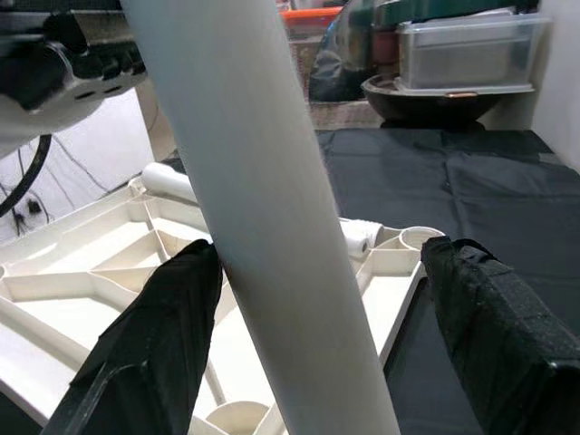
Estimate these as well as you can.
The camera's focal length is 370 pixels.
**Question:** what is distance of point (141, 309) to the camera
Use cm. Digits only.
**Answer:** 6.9

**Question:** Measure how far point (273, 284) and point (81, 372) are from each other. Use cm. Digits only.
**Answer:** 4.2

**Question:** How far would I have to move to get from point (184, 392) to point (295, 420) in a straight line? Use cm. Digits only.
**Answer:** 4.0

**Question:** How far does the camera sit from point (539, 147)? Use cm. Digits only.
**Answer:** 75.4

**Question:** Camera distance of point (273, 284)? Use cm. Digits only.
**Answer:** 8.8

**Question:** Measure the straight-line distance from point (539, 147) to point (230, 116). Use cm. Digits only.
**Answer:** 87.0

